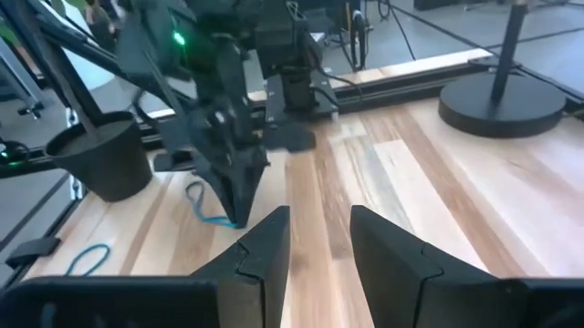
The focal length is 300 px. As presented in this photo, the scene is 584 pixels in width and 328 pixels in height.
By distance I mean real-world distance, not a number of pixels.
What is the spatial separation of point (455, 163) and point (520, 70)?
262mm

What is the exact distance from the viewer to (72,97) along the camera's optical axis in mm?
381

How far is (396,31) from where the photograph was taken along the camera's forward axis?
11.957 ft

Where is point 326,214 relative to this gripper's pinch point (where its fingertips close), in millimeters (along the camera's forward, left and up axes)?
(233, -28, -37)

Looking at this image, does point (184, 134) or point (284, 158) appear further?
point (284, 158)

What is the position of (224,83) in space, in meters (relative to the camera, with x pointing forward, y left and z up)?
(0.286, 0.066, 0.080)

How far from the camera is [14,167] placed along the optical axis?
1.822 ft

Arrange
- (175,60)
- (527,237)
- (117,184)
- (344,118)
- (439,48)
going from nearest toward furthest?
(175,60) < (527,237) < (117,184) < (344,118) < (439,48)

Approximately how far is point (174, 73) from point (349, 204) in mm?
230

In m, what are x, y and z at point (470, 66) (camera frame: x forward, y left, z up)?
(0.536, -0.323, 0.181)

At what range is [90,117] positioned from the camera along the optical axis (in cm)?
42.5

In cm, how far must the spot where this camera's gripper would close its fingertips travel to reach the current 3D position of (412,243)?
4.0

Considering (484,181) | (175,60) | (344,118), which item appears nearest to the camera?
(175,60)

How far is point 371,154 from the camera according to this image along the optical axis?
41.7cm

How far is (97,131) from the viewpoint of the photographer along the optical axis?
41.5 centimetres

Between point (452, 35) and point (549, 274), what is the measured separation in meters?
3.416

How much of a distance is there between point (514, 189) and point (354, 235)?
311 millimetres

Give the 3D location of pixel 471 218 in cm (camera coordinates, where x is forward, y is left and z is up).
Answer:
(30.2, -18.3, -5.3)

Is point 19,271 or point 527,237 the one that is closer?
point 527,237

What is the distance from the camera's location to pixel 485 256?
26.6 cm

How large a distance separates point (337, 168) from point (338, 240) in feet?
0.402

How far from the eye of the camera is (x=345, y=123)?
0.496m

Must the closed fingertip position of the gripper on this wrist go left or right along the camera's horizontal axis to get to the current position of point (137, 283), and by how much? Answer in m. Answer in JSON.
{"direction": "left", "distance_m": 0.029}

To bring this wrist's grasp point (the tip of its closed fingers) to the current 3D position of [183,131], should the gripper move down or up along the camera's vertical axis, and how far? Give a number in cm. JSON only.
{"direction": "up", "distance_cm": 5.0}

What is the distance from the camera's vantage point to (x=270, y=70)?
0.479 metres

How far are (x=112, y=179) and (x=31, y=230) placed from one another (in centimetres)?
14.1

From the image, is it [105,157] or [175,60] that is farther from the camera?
[105,157]
